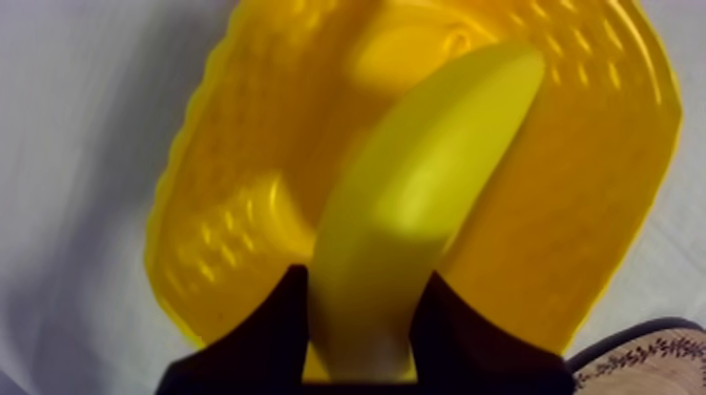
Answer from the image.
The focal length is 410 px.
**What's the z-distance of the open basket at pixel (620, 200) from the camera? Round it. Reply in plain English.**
The open basket at pixel (620, 200) is at a depth of 6in.

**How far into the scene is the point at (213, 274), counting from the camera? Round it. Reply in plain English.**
The point at (213, 274) is at a depth of 7in.

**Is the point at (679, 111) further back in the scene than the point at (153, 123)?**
No.

